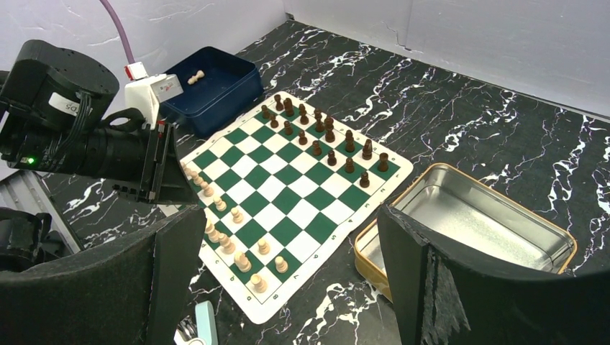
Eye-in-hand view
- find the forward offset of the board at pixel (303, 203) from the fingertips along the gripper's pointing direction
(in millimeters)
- The forward offset of the board at pixel (303, 203) from the gripper's fingertips along the gripper's pointing direction is 196 millimeters.
